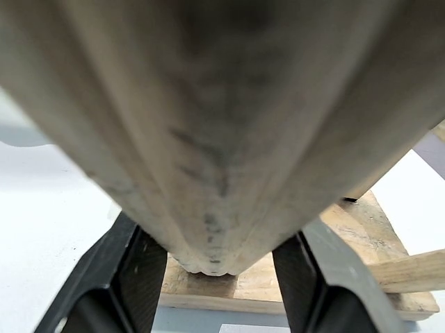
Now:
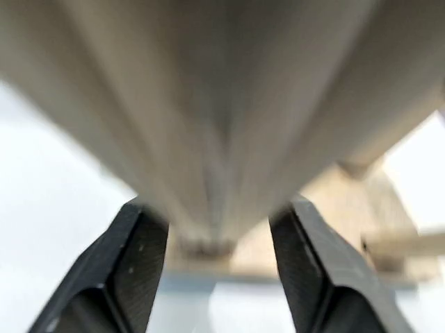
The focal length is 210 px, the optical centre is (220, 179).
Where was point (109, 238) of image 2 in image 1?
on the gripper
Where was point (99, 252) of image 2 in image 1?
on the gripper
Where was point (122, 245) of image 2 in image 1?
on the gripper
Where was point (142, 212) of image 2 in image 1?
on the gripper
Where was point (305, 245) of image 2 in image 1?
on the gripper
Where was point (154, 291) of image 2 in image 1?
on the gripper
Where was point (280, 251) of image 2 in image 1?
on the gripper
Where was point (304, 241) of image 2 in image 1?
on the gripper
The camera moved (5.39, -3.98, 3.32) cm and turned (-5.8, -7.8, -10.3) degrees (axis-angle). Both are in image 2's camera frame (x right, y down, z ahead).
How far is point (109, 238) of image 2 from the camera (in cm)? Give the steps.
Match in image 1: it moves with the camera, so can't triangulate
Depth by eye: about 6.2 cm
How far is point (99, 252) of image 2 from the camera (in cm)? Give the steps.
Match in image 1: it moves with the camera, so can't triangulate
Depth by eye: about 6.0 cm
